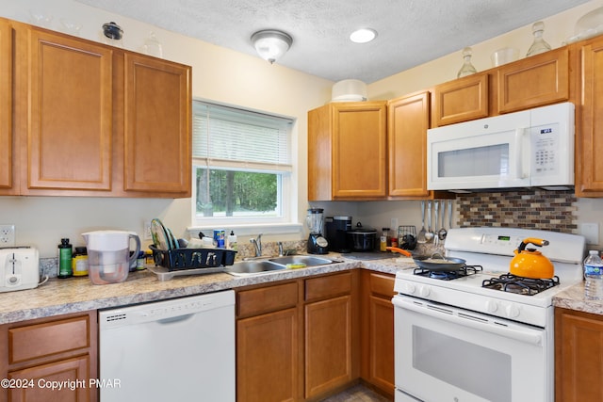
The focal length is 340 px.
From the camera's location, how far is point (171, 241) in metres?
1.89

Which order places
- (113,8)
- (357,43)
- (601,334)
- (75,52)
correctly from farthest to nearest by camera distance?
(357,43) > (113,8) > (75,52) > (601,334)

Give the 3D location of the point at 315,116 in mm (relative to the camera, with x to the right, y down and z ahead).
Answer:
(116, -722, 2908)

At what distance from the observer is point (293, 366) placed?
2066mm

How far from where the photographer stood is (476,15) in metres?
2.09

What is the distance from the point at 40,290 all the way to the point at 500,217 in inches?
104

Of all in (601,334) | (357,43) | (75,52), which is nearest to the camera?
(601,334)

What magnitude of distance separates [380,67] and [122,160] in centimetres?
215

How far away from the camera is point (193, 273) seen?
74.7 inches

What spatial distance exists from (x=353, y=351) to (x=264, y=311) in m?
0.84

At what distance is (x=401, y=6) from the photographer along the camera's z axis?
78.3 inches

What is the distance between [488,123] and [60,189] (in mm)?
2324

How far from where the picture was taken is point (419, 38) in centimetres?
238

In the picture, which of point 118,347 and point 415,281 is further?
point 415,281

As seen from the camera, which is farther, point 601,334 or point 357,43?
point 357,43

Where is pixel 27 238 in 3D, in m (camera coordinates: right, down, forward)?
(-1.45, 0.20, 1.82)

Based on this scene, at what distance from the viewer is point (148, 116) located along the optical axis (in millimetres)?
1894

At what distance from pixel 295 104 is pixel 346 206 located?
106 centimetres

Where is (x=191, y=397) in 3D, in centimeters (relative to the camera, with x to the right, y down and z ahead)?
(-53, 95, 164)

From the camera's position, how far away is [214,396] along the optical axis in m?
1.72

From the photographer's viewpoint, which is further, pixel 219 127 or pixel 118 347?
pixel 219 127

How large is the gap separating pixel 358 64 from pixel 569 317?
2.23 m

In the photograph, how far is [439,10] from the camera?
2033 mm
